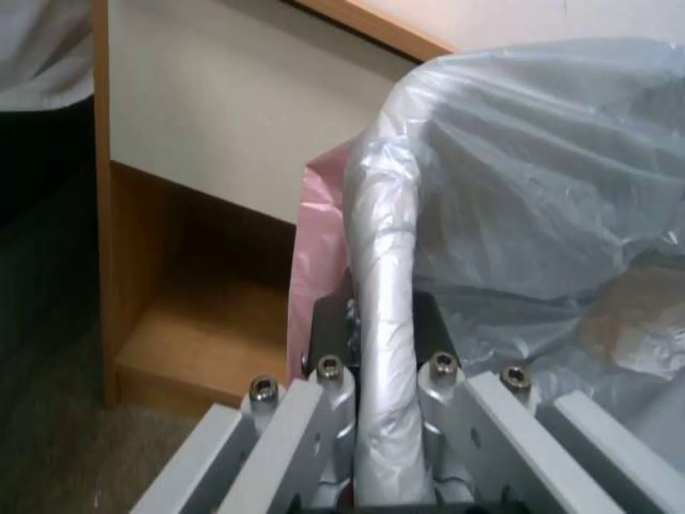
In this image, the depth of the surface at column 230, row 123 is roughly 13 in.
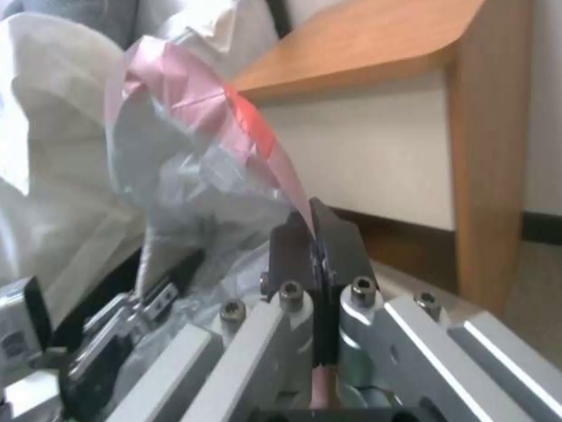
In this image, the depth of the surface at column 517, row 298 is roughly 22 in.
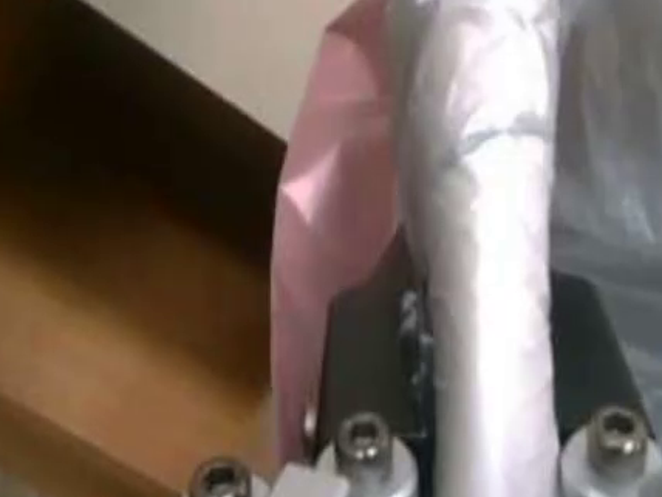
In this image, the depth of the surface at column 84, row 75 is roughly 27 in.
